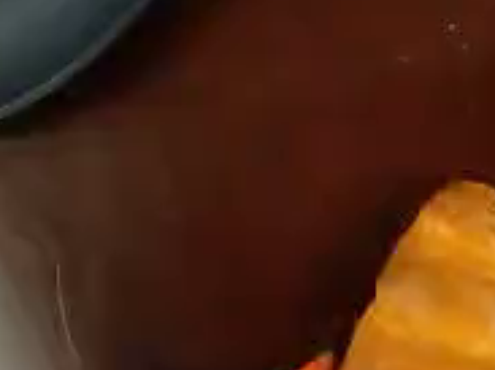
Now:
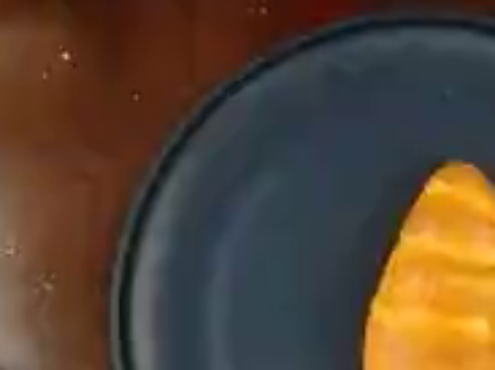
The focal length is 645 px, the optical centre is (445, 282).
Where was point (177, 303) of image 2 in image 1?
out of view
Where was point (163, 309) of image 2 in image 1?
out of view
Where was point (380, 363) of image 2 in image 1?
out of view
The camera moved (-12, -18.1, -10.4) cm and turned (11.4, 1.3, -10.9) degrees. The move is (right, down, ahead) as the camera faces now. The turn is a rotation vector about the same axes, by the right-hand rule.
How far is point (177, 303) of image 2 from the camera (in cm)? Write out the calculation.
Same point in image 1: out of view, so can't triangulate
Depth ≈ 27.6 cm
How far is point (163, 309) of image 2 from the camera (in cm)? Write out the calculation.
Same point in image 1: out of view, so can't triangulate
Depth ≈ 27.5 cm
